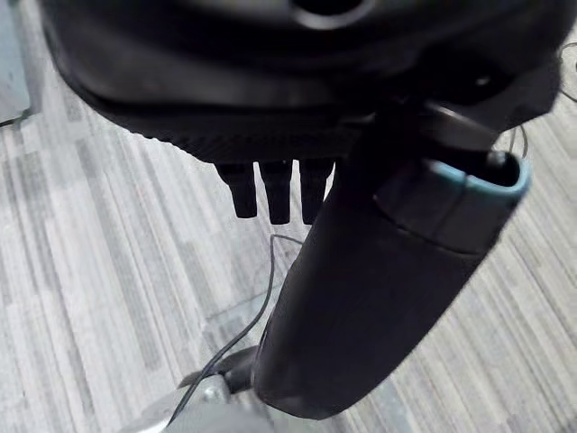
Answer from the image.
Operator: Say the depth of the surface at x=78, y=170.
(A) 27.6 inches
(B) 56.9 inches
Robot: (A)
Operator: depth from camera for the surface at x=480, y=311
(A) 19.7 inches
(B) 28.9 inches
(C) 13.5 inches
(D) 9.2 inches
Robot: (B)
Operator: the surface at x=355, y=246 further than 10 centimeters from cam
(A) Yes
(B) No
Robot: (B)
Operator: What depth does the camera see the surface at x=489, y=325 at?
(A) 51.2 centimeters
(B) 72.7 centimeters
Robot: (B)
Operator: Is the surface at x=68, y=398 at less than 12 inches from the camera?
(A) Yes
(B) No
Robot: (B)
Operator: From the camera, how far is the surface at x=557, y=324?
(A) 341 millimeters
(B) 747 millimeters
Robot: (B)
